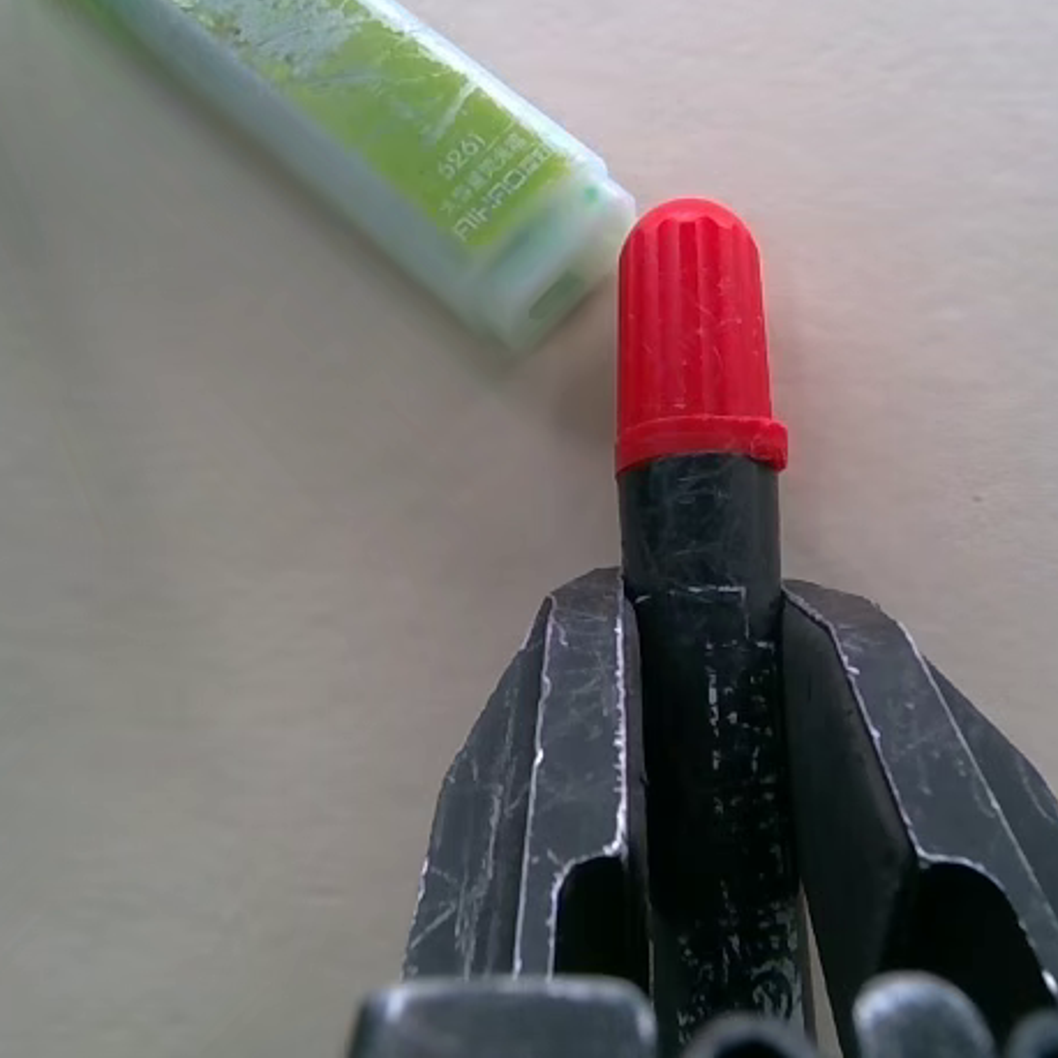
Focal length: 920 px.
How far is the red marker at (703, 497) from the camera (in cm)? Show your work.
Real span ≈ 7.8 cm
Edges: (694, 199), (720, 1012)
Span in pixels = √((720 - 694)² + (1012 - 199)²) = 813 px
Depth = focal length · real span / span in pixels = 920 · 7.8 / 813 = 8.8 cm
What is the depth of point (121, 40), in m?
0.13
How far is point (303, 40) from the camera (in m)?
0.11
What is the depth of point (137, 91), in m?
0.12
